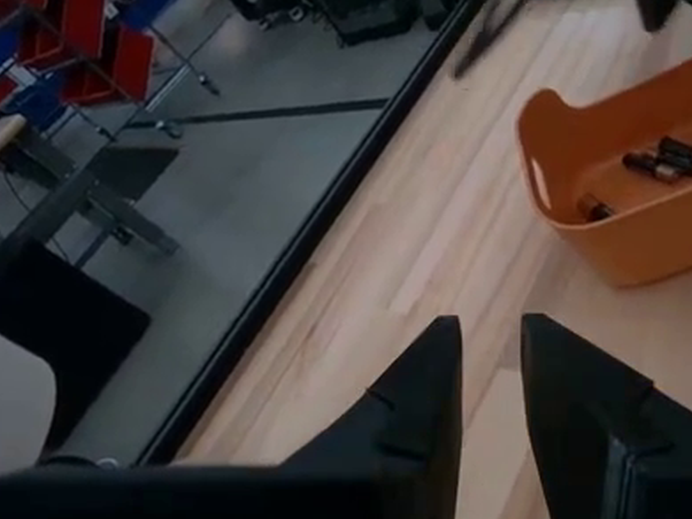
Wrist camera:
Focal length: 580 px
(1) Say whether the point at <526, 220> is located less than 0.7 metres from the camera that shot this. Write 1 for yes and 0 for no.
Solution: 1
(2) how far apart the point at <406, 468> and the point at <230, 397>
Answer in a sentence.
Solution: It comes to 0.478 metres.
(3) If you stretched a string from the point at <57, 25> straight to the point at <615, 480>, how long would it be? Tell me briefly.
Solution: Roughly 3.805 metres.
